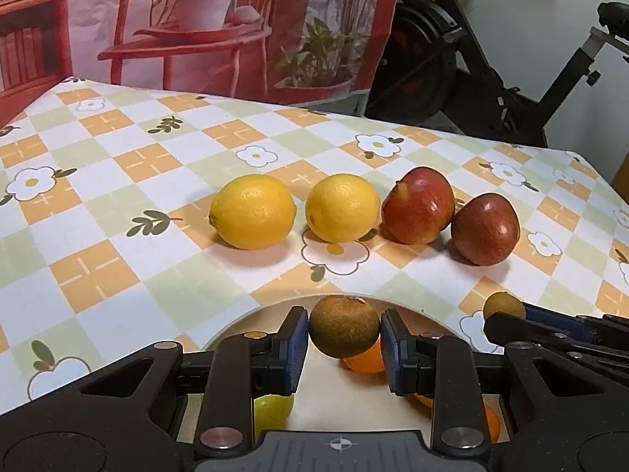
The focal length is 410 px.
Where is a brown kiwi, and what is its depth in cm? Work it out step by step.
Position in the image: (345, 323)
Edges: (344, 295), (344, 358)
Span in the image = 358 − 295 = 63 px
True span ≈ 2.3 cm
Depth = focal length × true span / span in the image = 410 × 2.3 / 63 = 15.0 cm
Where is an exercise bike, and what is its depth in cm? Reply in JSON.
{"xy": [421, 81], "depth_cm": 138.7}
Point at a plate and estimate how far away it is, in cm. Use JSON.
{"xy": [342, 400], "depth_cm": 22.6}
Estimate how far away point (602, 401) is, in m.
0.061
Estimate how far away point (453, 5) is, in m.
1.205
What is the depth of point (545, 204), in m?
0.472
